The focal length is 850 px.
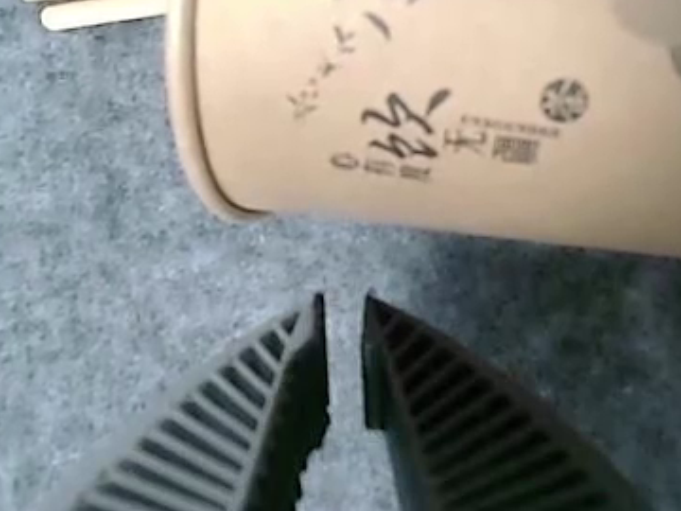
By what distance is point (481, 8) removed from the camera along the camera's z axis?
8.8cm

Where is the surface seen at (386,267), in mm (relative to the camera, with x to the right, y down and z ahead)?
(8, 2, 153)

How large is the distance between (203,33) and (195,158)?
0.055ft

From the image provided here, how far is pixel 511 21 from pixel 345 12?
1.8 cm

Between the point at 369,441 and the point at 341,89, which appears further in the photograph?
the point at 369,441

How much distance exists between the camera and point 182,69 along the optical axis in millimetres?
97

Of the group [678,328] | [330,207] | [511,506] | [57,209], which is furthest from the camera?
[57,209]

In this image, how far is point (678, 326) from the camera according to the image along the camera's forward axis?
136 mm

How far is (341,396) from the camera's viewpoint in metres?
0.151

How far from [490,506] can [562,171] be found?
3.6cm

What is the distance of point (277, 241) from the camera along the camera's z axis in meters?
0.161

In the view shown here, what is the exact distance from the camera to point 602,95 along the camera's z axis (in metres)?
0.089

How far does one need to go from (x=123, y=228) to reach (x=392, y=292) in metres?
0.057

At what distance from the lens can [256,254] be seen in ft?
0.530

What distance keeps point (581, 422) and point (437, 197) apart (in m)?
0.057

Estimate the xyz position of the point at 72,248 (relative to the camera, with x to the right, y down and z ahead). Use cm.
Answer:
(-5.3, -0.2, 17.4)

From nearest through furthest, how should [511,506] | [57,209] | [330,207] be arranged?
1. [511,506]
2. [330,207]
3. [57,209]

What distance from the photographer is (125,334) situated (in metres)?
0.167

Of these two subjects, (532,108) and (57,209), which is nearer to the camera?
(532,108)

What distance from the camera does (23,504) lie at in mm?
168

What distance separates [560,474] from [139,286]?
0.102 m

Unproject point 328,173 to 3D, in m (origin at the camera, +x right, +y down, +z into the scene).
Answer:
(-0.001, -0.010, 0.103)

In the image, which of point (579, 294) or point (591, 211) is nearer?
point (591, 211)
